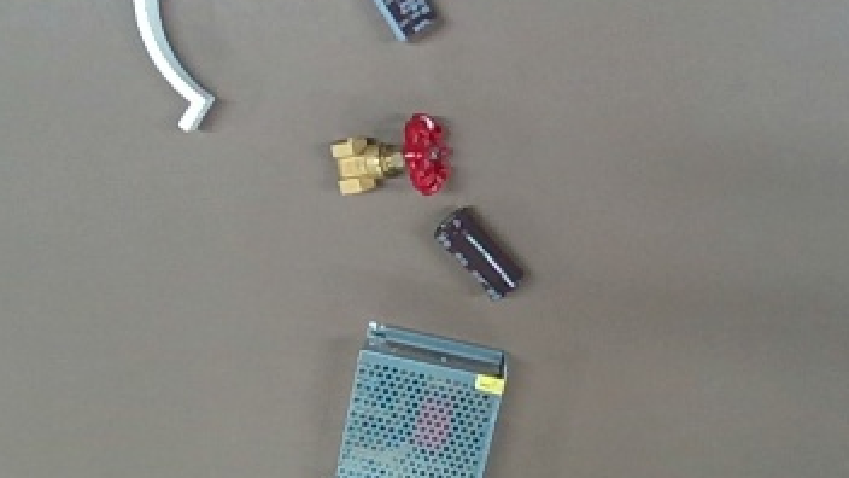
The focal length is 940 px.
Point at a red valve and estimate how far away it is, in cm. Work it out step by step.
Pixel: (423, 148)
Edge pixels: (420, 113), (431, 195)
Span in pixels = √((431 - 420)² + (195 - 113)²) = 83 px
Physical span ≈ 5.2 cm
Depth = focal length · physical span / span in pixels = 940 · 5.2 / 83 = 58.9 cm
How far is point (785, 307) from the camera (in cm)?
64.4
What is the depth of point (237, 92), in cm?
62.8
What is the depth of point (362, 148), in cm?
61.4
